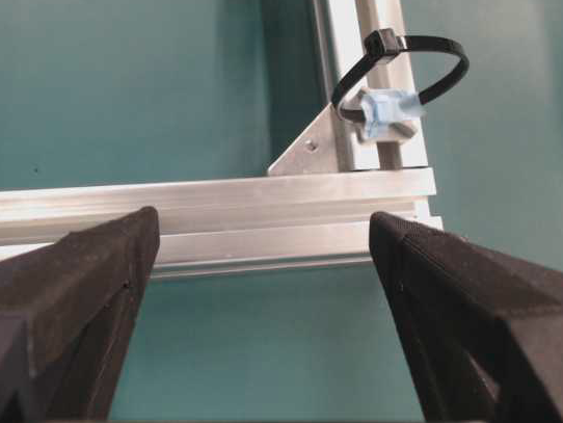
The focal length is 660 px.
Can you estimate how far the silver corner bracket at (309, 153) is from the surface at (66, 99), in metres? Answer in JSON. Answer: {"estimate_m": 0.098}
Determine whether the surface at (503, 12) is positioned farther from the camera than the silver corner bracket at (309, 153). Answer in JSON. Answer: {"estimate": true}
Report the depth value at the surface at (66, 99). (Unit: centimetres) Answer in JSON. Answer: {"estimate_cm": 25.6}
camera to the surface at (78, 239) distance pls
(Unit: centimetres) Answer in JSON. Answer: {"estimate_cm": 13.9}
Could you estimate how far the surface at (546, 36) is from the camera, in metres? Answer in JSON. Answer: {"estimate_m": 0.305}
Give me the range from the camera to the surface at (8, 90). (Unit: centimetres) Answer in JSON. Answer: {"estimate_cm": 25.3}
